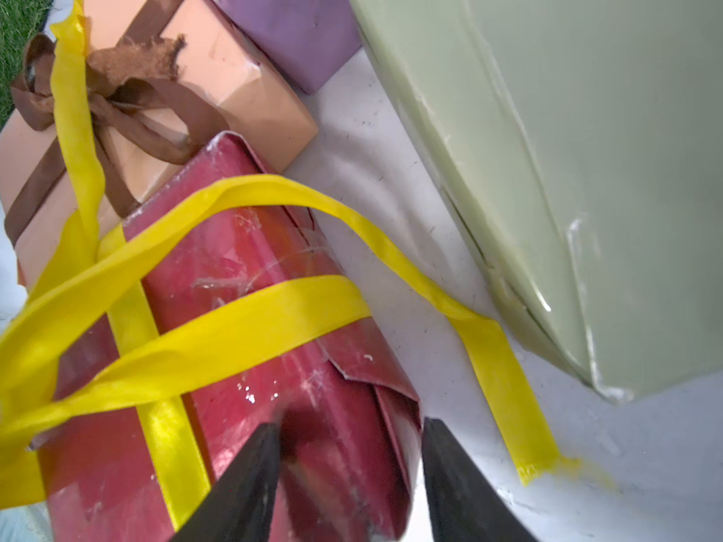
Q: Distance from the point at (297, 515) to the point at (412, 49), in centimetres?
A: 13.6 centimetres.
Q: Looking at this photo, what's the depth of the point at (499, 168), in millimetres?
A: 86 millimetres.
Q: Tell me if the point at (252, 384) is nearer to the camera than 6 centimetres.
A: No.
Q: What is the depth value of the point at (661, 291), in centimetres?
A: 7.4 centimetres.
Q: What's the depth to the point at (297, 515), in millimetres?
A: 87 millimetres.
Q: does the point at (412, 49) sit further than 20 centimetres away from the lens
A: No.
